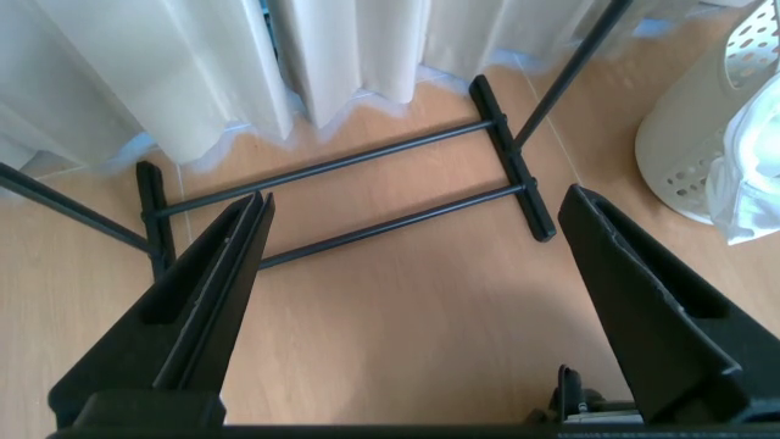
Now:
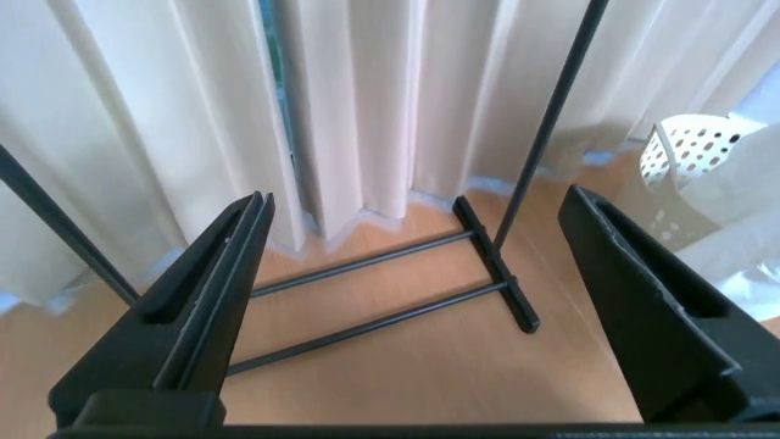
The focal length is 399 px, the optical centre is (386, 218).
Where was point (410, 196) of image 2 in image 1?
[419, 76]
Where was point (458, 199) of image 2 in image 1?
[477, 79]
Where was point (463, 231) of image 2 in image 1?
[480, 120]
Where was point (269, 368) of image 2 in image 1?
[260, 275]
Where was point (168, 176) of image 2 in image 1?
[100, 51]
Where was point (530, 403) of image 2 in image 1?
[536, 315]
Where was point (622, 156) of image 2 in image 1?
[686, 25]
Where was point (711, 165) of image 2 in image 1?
out of view
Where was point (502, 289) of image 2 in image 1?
[519, 192]
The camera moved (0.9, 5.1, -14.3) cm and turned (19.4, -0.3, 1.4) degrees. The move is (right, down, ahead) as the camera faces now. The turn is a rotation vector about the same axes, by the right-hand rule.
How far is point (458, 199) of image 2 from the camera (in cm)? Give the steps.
In image 1: (477, 79)
Lens distortion: small
Without the rotation = (477, 79) rotated by (-19.4, 0.3, -1.4) degrees = (472, 217)
Disparity in y = 217 - 199 = 18 px
Pixels from centre = 217 - 218 = -1 px
Depth = (focal length · move down - pixels from centre · move ahead) / disparity = (399 · 5.1 - (-1) · (-14.3)) / 18 = (2034.9 - 14.3) / 18 = 2020.6 / 18 = 112.3 cm
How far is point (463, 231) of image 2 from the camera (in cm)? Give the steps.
In image 1: (480, 120)
Lens distortion: small
Without the rotation = (480, 120) rotated by (-19.4, 0.3, -1.4) degrees = (479, 255)
Disparity in y = 255 - 231 = 24 px
Pixels from centre = 255 - 218 = 37 px
Depth = (focal length · move down - pixels from centre · move ahead) / disparity = (399 · 5.1 - 37 · (-14.3)) / 24 = (2034.9 - (-529.1)) / 24 = 2564 / 24 = 106.8 cm
